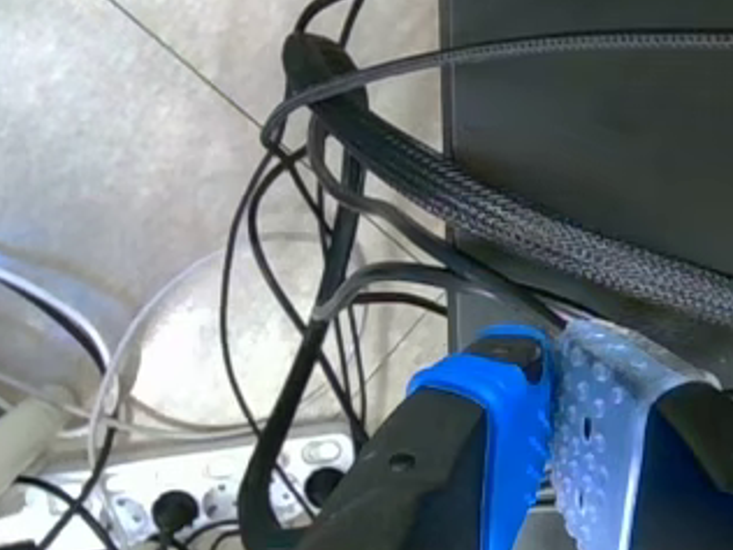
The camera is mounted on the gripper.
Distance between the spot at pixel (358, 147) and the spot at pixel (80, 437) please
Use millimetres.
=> Roughly 588 millimetres
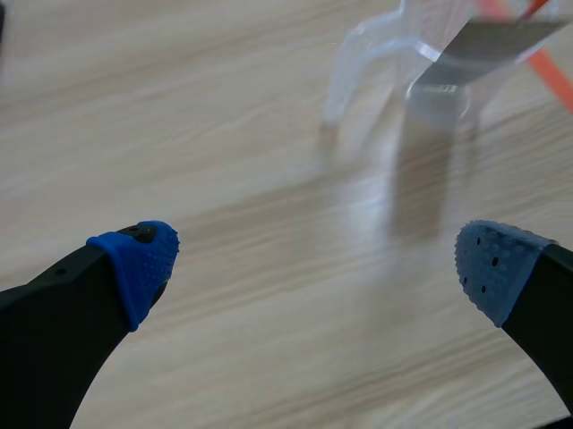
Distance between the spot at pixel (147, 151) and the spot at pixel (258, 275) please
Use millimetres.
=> Roughly 152 millimetres
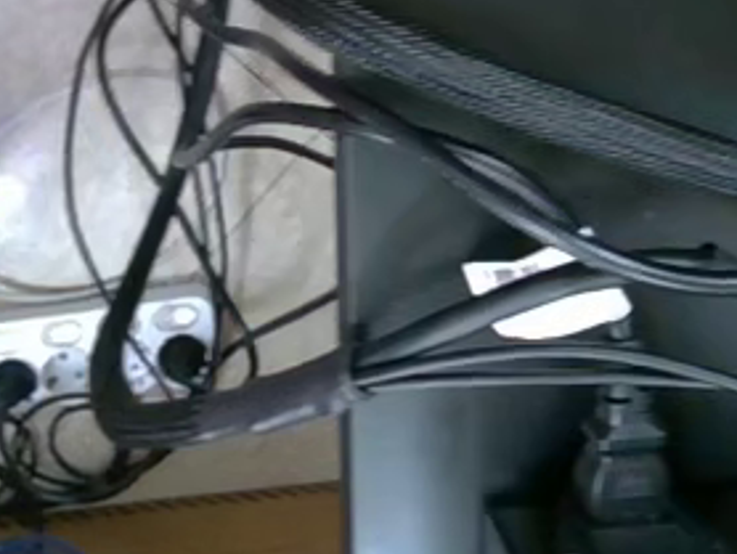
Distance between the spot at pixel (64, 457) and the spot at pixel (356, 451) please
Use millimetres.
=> Roughly 566 millimetres
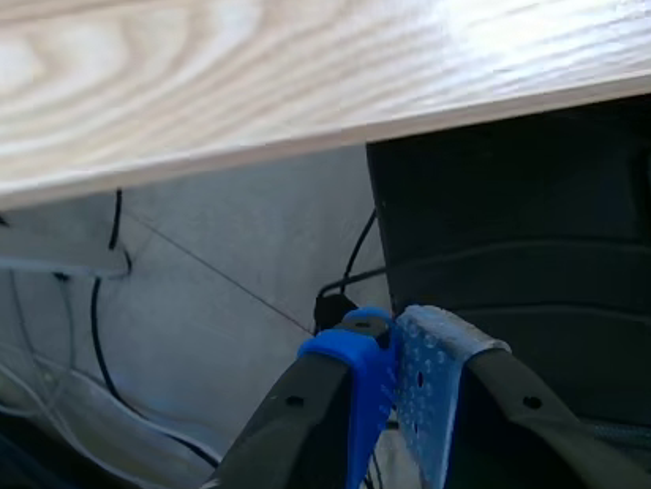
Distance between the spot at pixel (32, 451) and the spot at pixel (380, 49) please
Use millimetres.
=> Roughly 830 millimetres
